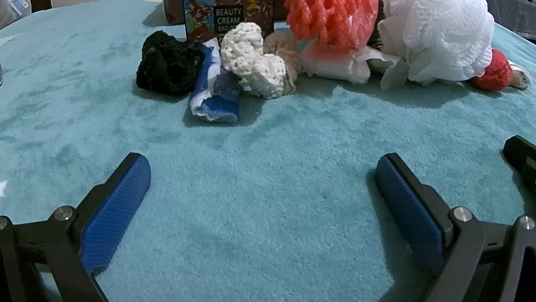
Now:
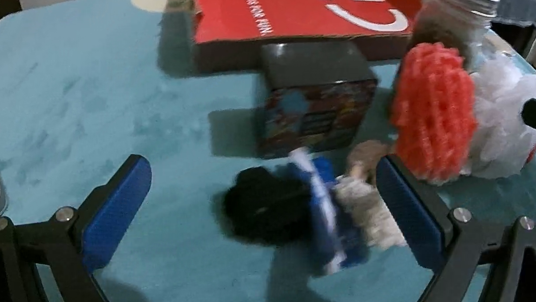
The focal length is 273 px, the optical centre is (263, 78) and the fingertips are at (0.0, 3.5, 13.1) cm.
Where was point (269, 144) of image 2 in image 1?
[191, 38]
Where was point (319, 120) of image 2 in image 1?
[229, 15]
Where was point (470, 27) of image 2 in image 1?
out of view
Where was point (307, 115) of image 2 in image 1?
[216, 9]
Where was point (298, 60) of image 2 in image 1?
out of view
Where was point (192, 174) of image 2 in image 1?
[133, 65]
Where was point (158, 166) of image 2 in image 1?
[111, 61]
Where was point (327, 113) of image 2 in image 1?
[234, 8]
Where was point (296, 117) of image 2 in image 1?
[207, 9]
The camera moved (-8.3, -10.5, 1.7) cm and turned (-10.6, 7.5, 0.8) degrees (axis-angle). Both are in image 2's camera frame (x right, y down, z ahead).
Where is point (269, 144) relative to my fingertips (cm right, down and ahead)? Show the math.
Match in image 1: (191, 38)
Lens distortion: small
Without the rotation = (191, 38) rotated by (10.6, -7.5, -0.8) degrees = (146, -18)
Disparity in y = -18 - 144 = -162 px
Pixels from centre = -18 - 78 = -96 px
Depth = (focal length * move down - pixels from centre * move ahead) / disparity = (273 * (-10.5) - (-96) * 1.7) / (-162) = (-2866.5 - (-163.2)) / (-162) = -2703.3 / (-162) = 16.7 cm
Right of the camera = (x - centre x) * depth / focal length = (269 - 263) * 16.7 / 273 = 0.4 cm
Down from the camera = (y - centre y) * depth / focal length = (144 - 78) * 16.7 / 273 = 4.0 cm
Offset = (right, down, depth) - fingertips = (0.4, 4.0, 16.7) - (0.0, 3.5, 13.1) = (0.4, 0.5, 3.6) cm
Between the fingers? no
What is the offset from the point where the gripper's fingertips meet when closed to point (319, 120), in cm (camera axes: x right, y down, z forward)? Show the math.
Match in image 1: (229, 15)
Lens distortion: small
Without the rotation = (229, 15) rotated by (10.6, -7.5, -0.8) degrees = (187, -43)
Disparity in y = -43 - 120 = -163 px
Pixels from centre = -43 - 78 = -121 px
Depth = (focal length * move down - pixels from centre * move ahead) / disparity = (273 * (-10.5) - (-121) * 1.7) / (-163) = (-2866.5 - (-205.7)) / (-163) = -2660.8 / (-163) = 16.3 cm
Right of the camera = (x - centre x) * depth / focal length = (319 - 263) * 16.3 / 273 = 3.3 cm
Down from the camera = (y - centre y) * depth / focal length = (120 - 78) * 16.3 / 273 = 2.5 cm
Offset = (right, down, depth) - fingertips = (3.3, 2.5, 16.3) - (0.0, 3.5, 13.1) = (3.3, -1.0, 3.2) cm
Between the fingers? no
